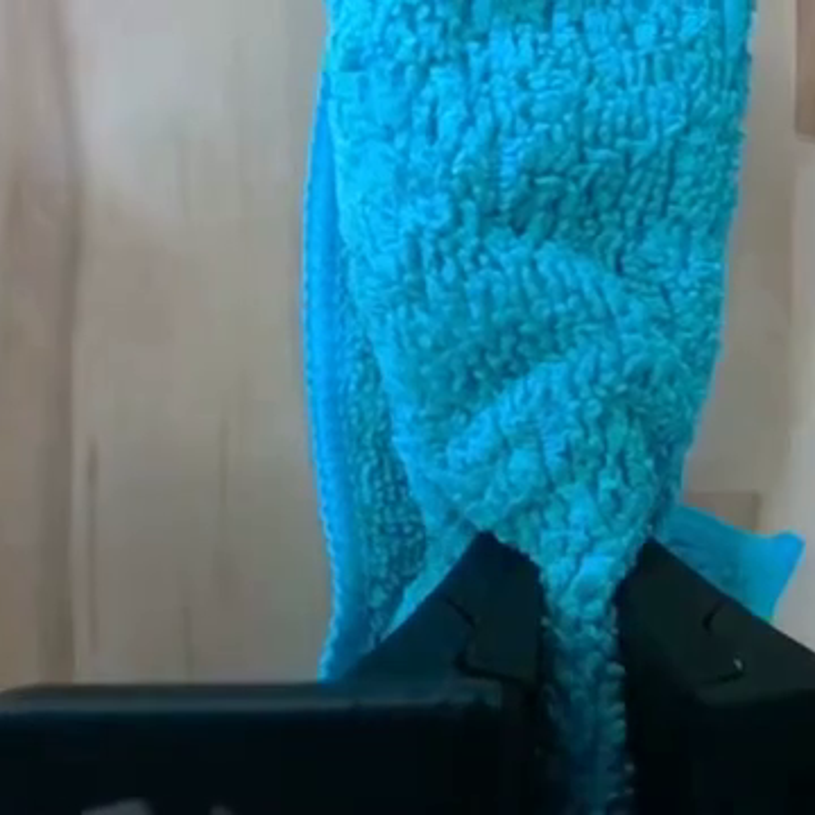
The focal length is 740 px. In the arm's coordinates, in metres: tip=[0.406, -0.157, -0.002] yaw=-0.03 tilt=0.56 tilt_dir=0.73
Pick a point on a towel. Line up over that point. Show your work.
Towel: at (526, 168)
Where the gripper would land: (558, 538)
Offset right in the image ≈ -0.012 m
Offset up in the image ≈ 0.052 m
Image right, in the arm's axes = (cos(yaw), sin(yaw)) = (cos(-0.03), sin(-0.03)) = (1.000, -0.030)
Image up, in the arm's axes = (-sin(yaw), cos(yaw)) = (0.030, 1.000)
Move = offset right × image right + offset up × image up = -0.012 × (1.000, -0.030) + 0.052 × (0.030, 1.000) = (-0.010, 0.052) m
New position = tip + move = (0.406, -0.157) + (-0.010, 0.052) = (0.396, -0.105) m
Distance to move = √((-0.010)² + 0.052²) = 0.053 m
Lined up before the move (within 0.02 m)? 0.053 ≥ 0.02, so no
